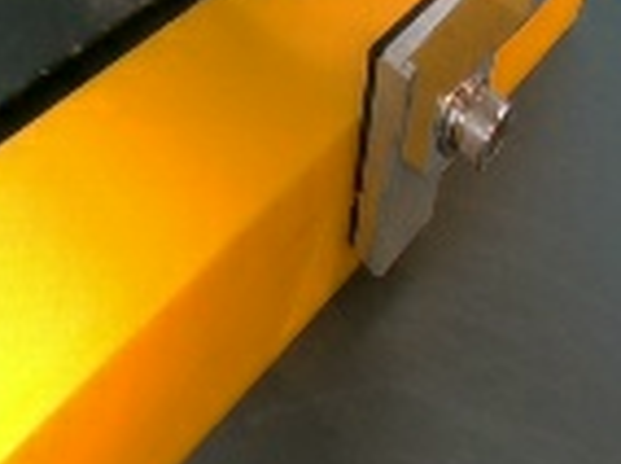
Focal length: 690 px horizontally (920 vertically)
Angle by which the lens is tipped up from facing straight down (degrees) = 44°
